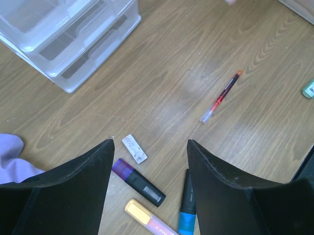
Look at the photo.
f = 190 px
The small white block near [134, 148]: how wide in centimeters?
2.1 cm
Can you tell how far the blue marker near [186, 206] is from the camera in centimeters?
32.0 cm
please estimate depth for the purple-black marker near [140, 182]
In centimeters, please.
32.8 cm
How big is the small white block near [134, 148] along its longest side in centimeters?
5.5 cm
